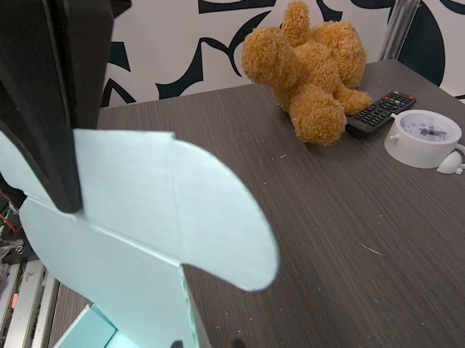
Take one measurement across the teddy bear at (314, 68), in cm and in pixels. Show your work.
Actual size ≈ 17.9 cm
Edges: (277, 100), (357, 33)
Size in pixels = √((357 - 277)² + (100 - 33)²) = 104 px
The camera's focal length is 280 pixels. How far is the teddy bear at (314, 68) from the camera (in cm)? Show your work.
Distance from the camera = focal length × actual size / size in pixels = 280 × 17.9 / 104 = 48.2 cm
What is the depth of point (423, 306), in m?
0.288
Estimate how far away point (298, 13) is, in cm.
48.8
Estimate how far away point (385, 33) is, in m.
0.688
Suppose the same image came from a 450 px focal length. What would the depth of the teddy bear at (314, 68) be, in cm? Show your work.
Distance from the camera = focal length × actual size / size in pixels = 450 × 17.9 / 104 = 77.5 cm
